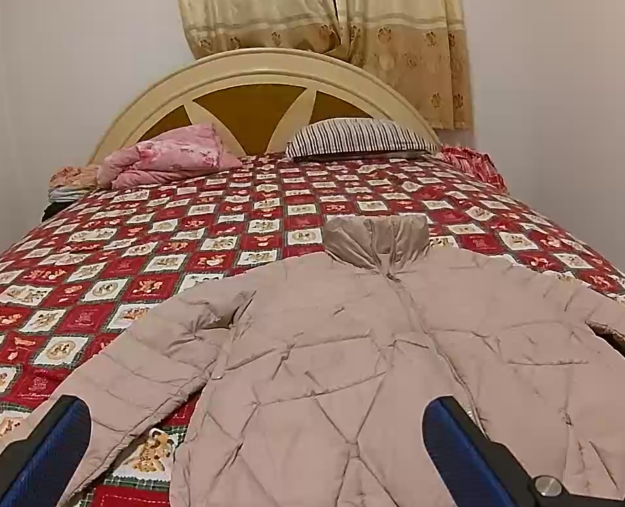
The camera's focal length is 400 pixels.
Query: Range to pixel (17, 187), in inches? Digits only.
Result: 75.2
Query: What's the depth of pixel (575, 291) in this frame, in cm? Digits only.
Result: 51.3
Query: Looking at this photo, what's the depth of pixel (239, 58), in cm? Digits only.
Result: 176.6
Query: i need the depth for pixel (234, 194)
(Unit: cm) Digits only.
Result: 123.6
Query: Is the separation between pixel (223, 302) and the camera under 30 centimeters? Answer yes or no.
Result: no
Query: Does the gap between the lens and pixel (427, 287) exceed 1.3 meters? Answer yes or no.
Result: no
